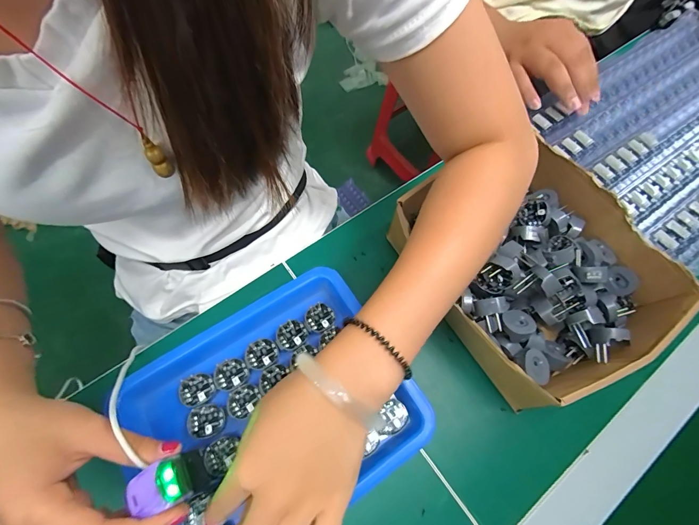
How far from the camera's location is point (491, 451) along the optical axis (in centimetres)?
28.6

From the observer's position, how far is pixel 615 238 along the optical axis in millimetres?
321

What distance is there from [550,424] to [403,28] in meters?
0.328

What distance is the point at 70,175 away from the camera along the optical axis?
18.6 cm

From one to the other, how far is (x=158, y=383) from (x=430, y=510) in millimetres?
243

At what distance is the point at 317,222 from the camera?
0.418 m

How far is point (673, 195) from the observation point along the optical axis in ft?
1.149

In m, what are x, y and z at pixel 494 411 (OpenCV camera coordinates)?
(0.128, 0.131, 0.299)

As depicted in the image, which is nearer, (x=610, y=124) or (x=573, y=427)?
(x=573, y=427)

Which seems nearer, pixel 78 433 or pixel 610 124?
pixel 78 433

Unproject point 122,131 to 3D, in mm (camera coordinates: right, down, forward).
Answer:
(-119, -69, 179)

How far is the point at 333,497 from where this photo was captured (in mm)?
196

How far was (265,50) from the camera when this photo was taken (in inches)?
6.08

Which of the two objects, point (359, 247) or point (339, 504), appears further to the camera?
point (359, 247)

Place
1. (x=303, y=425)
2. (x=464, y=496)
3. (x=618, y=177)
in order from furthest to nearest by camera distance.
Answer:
(x=618, y=177)
(x=464, y=496)
(x=303, y=425)

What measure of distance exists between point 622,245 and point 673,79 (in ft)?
0.943

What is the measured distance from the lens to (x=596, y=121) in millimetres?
389

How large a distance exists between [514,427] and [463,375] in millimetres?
58

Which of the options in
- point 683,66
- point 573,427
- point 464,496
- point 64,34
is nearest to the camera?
point 64,34

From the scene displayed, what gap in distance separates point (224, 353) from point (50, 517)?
142 millimetres

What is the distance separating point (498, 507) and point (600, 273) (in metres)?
0.207

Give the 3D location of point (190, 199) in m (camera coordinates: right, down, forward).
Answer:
(-0.098, -0.039, 0.210)

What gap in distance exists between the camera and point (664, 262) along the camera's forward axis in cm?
29.2
